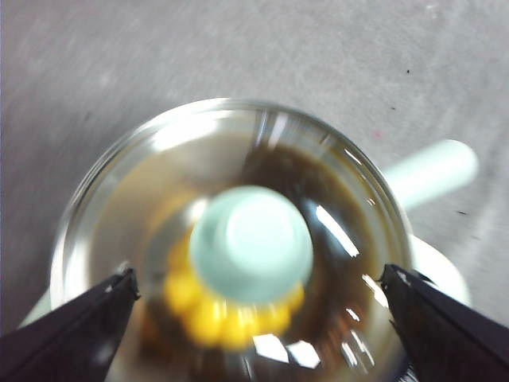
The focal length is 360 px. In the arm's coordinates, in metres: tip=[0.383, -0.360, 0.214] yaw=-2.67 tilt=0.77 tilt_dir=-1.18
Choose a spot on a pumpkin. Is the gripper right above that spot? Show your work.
Pumpkin: pixel (215, 311)
Where the gripper would land: (262, 281)
Offset right in the picture ≈ -0.017 m
Offset up in the picture ≈ -0.008 m
Picture right, in the arm's axes = (cos(yaw), sin(yaw)) = (cos(-2.67), sin(-2.67)) = (-0.891, -0.454)
Picture up, in the arm's axes = (-sin(yaw), cos(yaw)) = (0.454, -0.891)
Move = offset right × picture right + offset up × picture up = -0.017 × (-0.891, -0.454) + (-0.008) × (0.454, -0.891) = (0.012, 0.015) m
Target = tip + move = (0.383, -0.360) + (0.012, 0.015) = (0.395, -0.345) m
Length of the move = √(0.012² + 0.015²) = 0.019 m
Lined up (within 0.02 m)? 0.019 < 0.02, so yes
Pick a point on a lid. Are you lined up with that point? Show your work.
Lid: pixel (231, 239)
Where the gripper would land: (262, 281)
Offset right in the picture ≈ -0.011 m
Offset up in the picture ≈ 0.011 m
Picture right, in the arm's axes = (cos(yaw), sin(yaw)) = (cos(-2.67), sin(-2.67)) = (-0.891, -0.454)
Picture up, in the arm's axes = (-sin(yaw), cos(yaw)) = (0.454, -0.891)
Move = offset right × picture right + offset up × picture up = -0.011 × (-0.891, -0.454) + 0.011 × (0.454, -0.891) = (0.015, -0.005) m
Target = tip + move = (0.383, -0.360) + (0.015, -0.005) = (0.398, -0.365) m
Length of the move = √(0.015² + (-0.005)²) = 0.016 m
Lined up (within 0.02 m)? 0.016 < 0.02, so yes
